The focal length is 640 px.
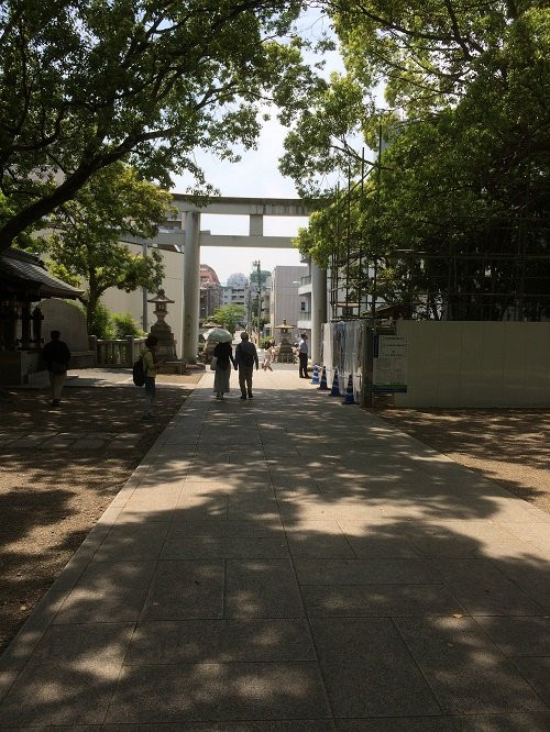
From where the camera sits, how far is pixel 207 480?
273 inches

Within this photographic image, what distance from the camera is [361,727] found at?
264cm

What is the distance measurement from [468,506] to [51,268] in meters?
25.8

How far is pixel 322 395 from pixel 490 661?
1408cm

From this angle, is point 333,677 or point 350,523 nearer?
point 333,677

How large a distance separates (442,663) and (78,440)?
24.0 ft

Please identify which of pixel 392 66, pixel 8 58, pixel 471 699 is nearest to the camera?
pixel 471 699

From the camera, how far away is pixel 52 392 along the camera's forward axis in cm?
1324

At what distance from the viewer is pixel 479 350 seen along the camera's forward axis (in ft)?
47.3

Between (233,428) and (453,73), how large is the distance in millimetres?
10393

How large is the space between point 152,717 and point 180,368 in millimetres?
23030

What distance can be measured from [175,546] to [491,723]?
2.69 meters

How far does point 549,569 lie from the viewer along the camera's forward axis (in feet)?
14.6

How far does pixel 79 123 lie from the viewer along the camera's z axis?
1286 cm

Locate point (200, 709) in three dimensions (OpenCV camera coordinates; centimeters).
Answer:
(-32, 147, 273)

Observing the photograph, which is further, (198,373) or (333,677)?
(198,373)

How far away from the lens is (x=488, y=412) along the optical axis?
13.7 metres

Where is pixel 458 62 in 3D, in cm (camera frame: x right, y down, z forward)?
(424, -705, 1480)

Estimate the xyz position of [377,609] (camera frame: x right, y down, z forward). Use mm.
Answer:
(604, 1431, 3752)

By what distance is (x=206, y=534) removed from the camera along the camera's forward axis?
5.09 meters

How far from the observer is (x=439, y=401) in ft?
47.2

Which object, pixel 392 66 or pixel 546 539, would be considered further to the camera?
pixel 392 66

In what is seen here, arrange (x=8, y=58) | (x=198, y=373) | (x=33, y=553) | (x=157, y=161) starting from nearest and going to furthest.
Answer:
(x=33, y=553) < (x=8, y=58) < (x=157, y=161) < (x=198, y=373)
